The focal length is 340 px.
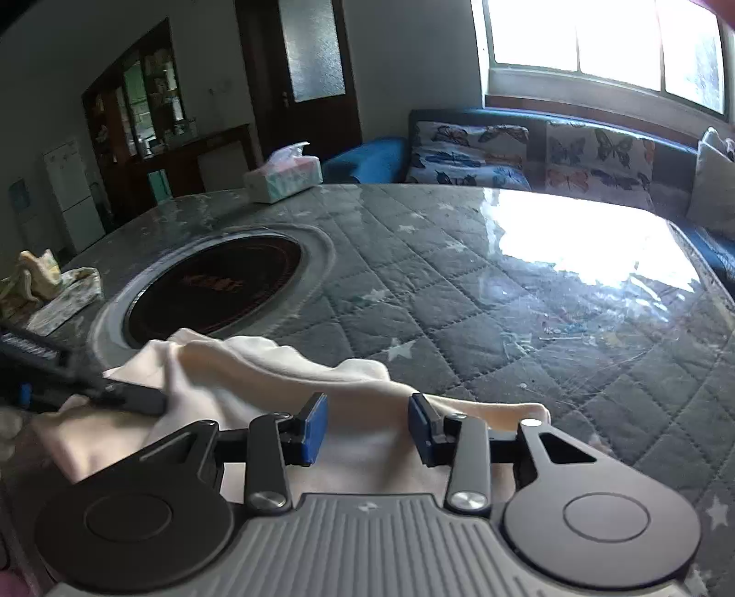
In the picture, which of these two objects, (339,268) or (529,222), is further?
(529,222)

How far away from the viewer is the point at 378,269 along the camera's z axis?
1.082ft

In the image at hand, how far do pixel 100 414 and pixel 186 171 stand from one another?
3225 mm

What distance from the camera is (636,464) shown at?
0.133 meters

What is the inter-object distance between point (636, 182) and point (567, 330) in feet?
5.492

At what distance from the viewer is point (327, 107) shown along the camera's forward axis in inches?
82.88

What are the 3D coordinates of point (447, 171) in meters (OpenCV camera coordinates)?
(0.375, -0.686, 1.478)

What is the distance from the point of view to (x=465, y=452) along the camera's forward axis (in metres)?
0.074

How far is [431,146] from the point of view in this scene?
5.212ft

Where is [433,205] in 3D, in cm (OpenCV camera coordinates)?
(9.1, -15.3, 45.2)

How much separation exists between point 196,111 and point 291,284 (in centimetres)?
294.1

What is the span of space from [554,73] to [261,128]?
2209 millimetres

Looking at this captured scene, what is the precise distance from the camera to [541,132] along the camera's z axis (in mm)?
1378

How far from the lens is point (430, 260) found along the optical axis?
1.088ft

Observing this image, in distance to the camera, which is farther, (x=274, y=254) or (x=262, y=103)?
(x=262, y=103)

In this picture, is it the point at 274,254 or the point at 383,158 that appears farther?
the point at 383,158

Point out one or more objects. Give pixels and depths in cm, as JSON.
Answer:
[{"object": "tissue box", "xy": [282, 177], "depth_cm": 54.6}, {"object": "black round hob", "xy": [215, 285], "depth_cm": 35.8}, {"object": "cream garment", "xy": [257, 367], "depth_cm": 17.8}]

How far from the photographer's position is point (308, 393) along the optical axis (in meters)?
0.161
